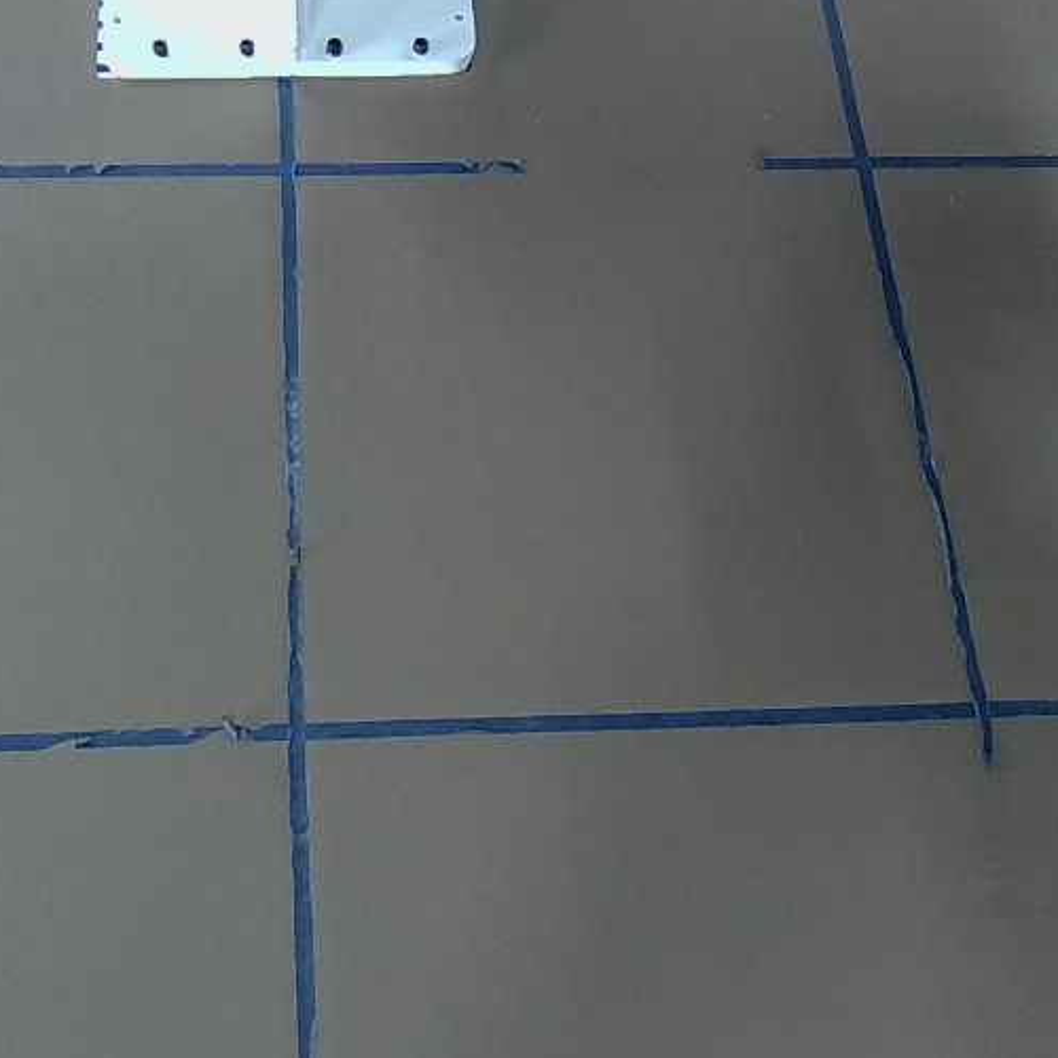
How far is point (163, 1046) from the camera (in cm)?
76.2
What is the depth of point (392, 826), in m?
0.814
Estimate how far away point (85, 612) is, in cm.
86.1
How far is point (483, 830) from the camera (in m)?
0.818
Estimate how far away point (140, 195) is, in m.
0.985
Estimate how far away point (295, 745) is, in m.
0.834
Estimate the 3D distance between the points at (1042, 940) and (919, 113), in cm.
57.7
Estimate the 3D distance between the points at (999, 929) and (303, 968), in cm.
38.2
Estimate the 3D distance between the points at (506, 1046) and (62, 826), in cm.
26.8
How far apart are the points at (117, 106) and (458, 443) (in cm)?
34.6
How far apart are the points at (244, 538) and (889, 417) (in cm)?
41.7
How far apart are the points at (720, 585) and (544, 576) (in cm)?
10.7
